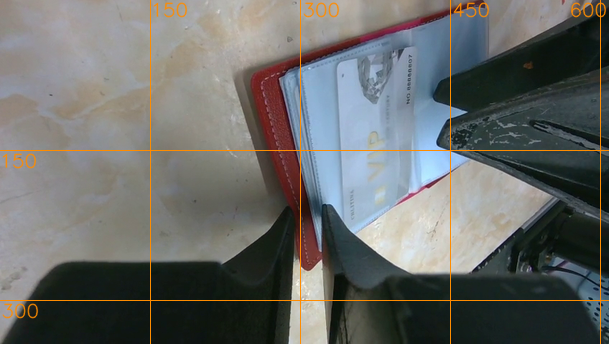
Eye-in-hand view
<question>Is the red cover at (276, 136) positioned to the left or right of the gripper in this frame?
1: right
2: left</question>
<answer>2</answer>
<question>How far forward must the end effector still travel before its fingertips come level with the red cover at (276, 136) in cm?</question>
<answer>1.2 centimeters</answer>
